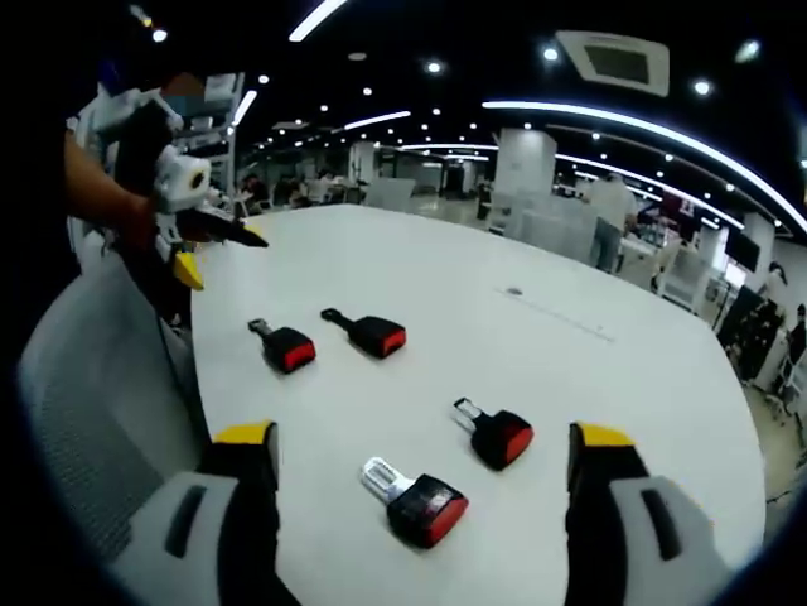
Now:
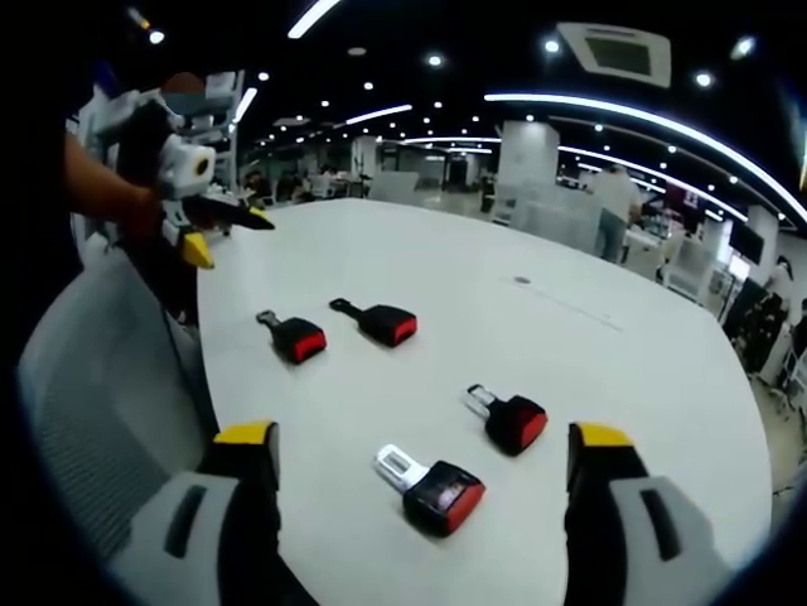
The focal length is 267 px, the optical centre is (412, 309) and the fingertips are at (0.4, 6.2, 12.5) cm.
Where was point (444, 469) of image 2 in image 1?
[428, 482]
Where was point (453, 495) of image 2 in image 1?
[436, 508]
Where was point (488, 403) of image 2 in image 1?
[474, 417]
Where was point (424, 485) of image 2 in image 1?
[408, 497]
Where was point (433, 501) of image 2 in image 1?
[417, 513]
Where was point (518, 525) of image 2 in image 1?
[502, 538]
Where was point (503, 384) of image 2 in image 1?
[491, 395]
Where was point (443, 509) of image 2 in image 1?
[426, 521]
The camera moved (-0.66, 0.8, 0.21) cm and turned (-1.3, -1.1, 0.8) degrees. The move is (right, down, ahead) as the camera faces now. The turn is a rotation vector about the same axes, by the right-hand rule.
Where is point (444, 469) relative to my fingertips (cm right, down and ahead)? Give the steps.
In image 1: (428, 482)
Lens distortion: too large to triangulate
Depth by eye ≈ 16.7 cm
Right of the camera ≈ 2.3 cm
Down from the camera ≈ 11.5 cm
From the fingertips = (right, down, depth) - fingertips = (2.3, 11.5, 16.7) - (0.4, 6.2, 12.5) = (1.9, 5.3, 4.2) cm
Would closing now pinch that exact spot? no
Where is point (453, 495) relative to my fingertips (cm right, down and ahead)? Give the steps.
In image 1: (436, 508)
Lens distortion: too large to triangulate
Depth by eye ≈ 14.6 cm
Right of the camera ≈ 2.8 cm
Down from the camera ≈ 12.5 cm
From the fingertips = (right, down, depth) - fingertips = (2.8, 12.5, 14.6) - (0.4, 6.2, 12.5) = (2.4, 6.3, 2.1) cm
Would closing now pinch that exact spot? no
